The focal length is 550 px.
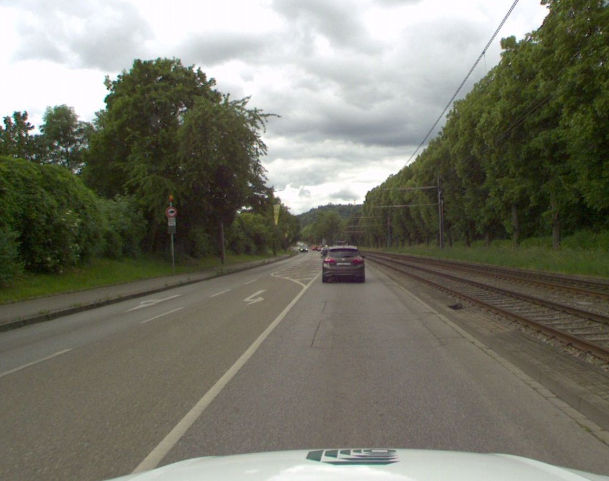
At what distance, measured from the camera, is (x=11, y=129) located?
46.2 m

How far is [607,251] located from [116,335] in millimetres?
20430

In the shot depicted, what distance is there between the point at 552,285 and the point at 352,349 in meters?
12.6

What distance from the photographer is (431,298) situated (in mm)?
13801

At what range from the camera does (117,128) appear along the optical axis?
36324 millimetres

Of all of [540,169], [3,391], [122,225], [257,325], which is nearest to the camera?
[3,391]

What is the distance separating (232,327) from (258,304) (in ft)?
13.4

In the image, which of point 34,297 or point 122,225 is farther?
point 122,225

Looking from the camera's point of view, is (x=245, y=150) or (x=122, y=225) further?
(x=245, y=150)

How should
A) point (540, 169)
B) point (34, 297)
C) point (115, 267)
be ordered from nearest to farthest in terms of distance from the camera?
point (34, 297), point (115, 267), point (540, 169)

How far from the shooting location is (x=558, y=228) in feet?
111

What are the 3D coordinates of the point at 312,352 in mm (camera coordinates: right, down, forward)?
(152, 1575, 7837)

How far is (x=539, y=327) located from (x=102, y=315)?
10.3 metres

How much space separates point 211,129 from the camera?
3405 centimetres

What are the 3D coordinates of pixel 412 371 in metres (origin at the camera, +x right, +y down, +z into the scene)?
(1.33, 1.56, 6.55)

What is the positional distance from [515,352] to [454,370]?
1.04m

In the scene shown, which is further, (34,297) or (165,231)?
(165,231)

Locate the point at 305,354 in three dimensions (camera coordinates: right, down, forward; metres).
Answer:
(0.03, 1.58, 7.74)

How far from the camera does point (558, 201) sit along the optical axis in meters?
32.7

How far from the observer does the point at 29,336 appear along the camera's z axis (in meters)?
11.1

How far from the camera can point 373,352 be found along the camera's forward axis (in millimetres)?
7741

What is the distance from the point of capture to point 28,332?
11.8 m

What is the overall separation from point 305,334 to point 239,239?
56.5 meters
